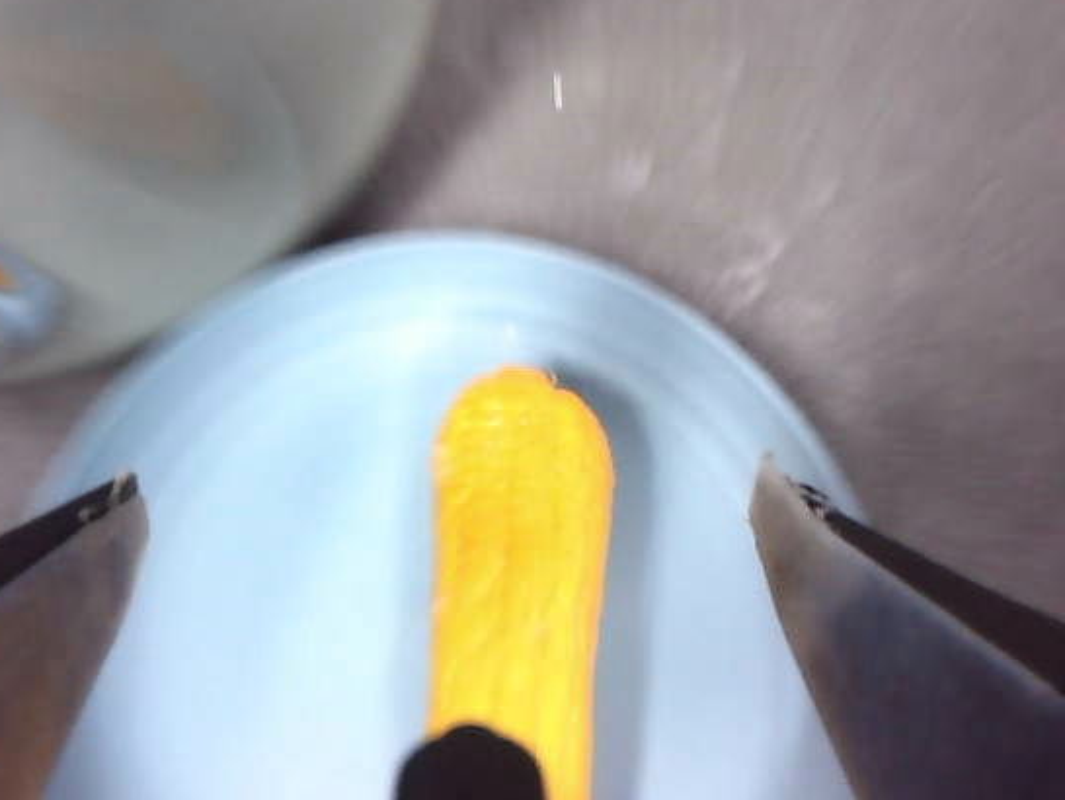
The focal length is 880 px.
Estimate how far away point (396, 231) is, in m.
0.264
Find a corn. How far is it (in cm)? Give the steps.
Location: (519, 545)
Endpoints: (517, 741), (526, 367)
Size in pixels = sqrt((526 - 517)^2 + (741 - 367)^2) = 374 px
Actual size: about 7.9 cm
Depth = focal length * actual size / size in pixels = 880 * 7.9 / 374 = 18.6 cm
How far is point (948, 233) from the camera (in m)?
0.232
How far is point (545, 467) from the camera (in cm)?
19.1
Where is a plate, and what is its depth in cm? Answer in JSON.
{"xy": [266, 510], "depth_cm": 23.5}
